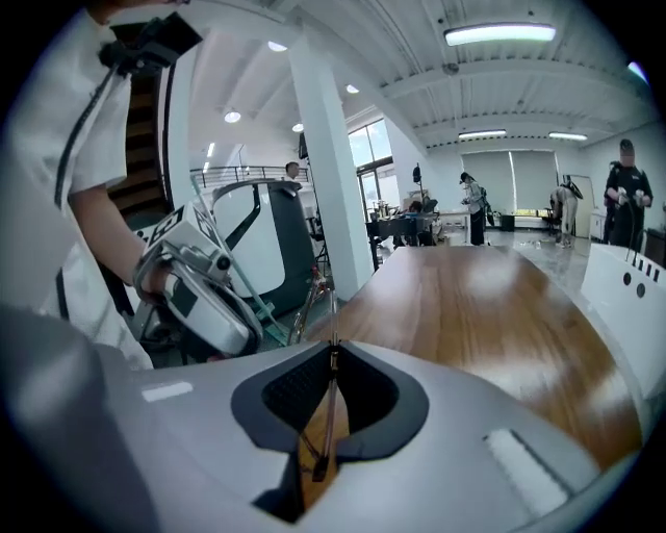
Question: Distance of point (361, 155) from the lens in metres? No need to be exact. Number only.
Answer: 5.8

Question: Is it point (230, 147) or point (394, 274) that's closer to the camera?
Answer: point (394, 274)

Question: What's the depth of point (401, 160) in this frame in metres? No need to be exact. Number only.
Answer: 4.8

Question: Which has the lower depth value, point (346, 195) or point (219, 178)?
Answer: point (346, 195)

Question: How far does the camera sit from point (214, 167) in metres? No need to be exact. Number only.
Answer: 4.8

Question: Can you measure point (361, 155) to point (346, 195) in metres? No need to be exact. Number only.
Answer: 6.4

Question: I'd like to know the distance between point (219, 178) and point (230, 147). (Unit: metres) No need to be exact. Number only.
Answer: 1.3

